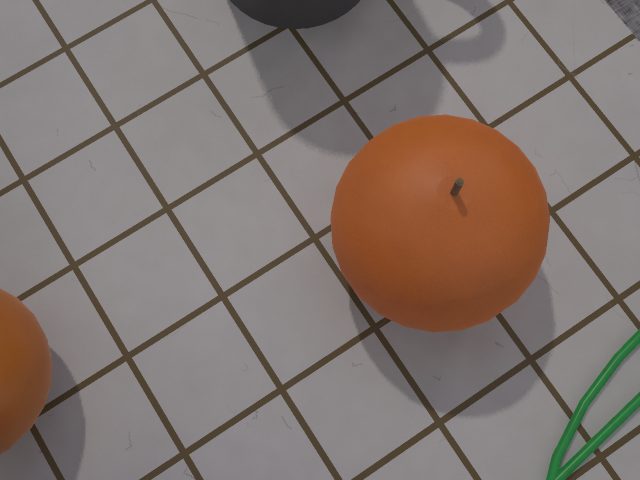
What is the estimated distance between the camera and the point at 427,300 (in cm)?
24.5

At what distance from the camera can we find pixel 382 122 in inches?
12.58

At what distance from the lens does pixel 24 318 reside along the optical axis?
0.857 feet

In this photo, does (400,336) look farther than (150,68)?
No

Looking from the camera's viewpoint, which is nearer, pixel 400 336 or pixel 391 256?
pixel 391 256

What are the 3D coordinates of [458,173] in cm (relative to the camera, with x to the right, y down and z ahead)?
(4.3, -2.1, 24.0)

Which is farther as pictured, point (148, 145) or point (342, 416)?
point (148, 145)

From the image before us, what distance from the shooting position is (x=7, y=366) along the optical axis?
246mm

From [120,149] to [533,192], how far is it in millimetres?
168

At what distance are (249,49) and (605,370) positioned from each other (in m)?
0.194

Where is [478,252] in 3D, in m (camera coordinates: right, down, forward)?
(0.049, 0.004, 0.237)

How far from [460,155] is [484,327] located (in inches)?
3.32

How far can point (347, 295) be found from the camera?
0.301 m

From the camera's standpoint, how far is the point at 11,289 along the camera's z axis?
30.2cm

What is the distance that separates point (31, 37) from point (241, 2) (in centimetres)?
9.2

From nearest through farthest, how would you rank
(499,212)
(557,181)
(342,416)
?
(499,212) < (342,416) < (557,181)

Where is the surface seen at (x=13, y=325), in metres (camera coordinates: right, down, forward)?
(-0.102, 0.028, 0.254)

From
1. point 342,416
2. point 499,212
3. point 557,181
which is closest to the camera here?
point 499,212

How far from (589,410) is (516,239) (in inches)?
3.56

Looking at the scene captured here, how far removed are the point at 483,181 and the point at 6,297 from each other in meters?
0.165

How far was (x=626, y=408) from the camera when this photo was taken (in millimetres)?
286

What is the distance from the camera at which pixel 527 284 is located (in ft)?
0.842

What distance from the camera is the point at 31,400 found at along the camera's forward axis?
256 millimetres
